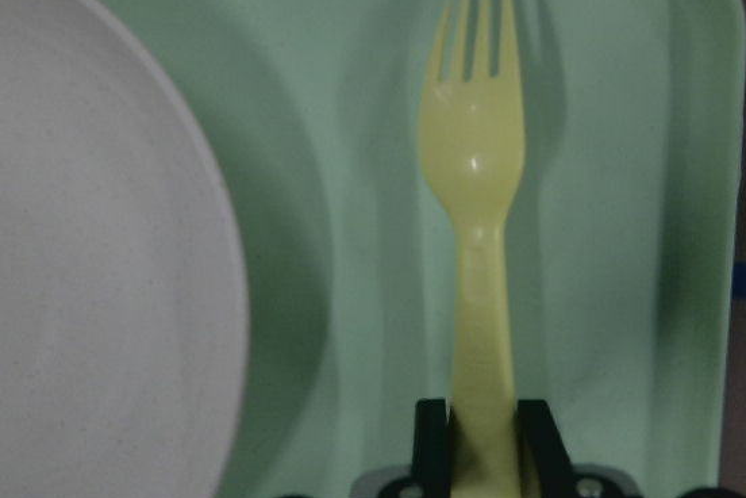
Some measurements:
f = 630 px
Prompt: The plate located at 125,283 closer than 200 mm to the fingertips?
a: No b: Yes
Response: b

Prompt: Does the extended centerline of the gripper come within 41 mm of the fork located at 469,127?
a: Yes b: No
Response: b

